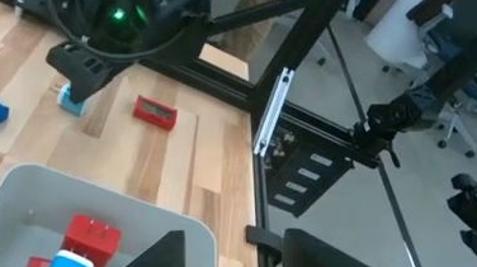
sideways move to the red block seen at 93,237 - left by 0.107 m
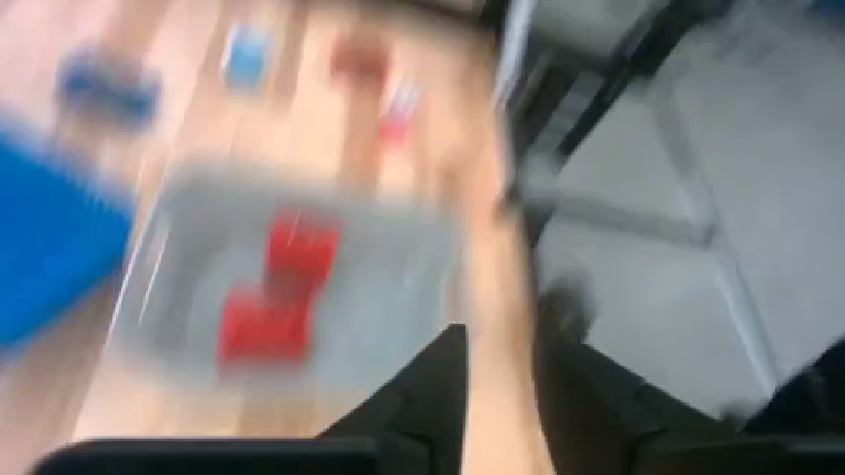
sideways move to the blue tray seen at 65,220 - left by 0.286 m
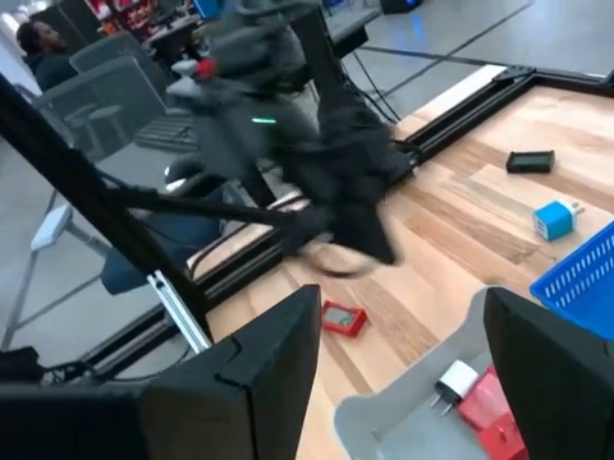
sideways move to the red plug adapter seen at 482,408 - right by 0.094 m
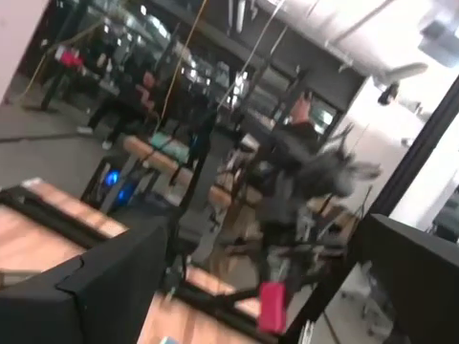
sideways move to the red charger seen at 273,314 - right by 0.027 m
